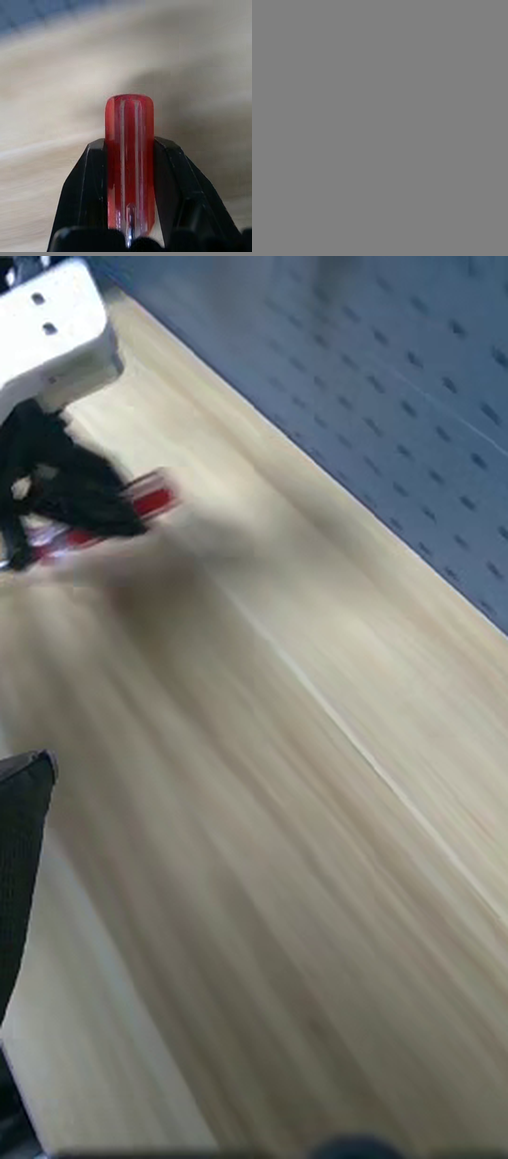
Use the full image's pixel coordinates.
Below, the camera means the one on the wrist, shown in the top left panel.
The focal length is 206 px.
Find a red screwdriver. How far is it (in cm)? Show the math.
Location: (129, 158)
Endpoints: (129, 94), (130, 240)
Size in pixels = sqrt((130 - 129)^2 + (240 - 94)^2) = 146 px
True size ≈ 6.6 cm
Depth = focal length * true size / size in pixels = 206 * 6.6 / 146 = 9.3 cm
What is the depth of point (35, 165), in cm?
15.0
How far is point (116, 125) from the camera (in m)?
0.095
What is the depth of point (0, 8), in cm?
15.1
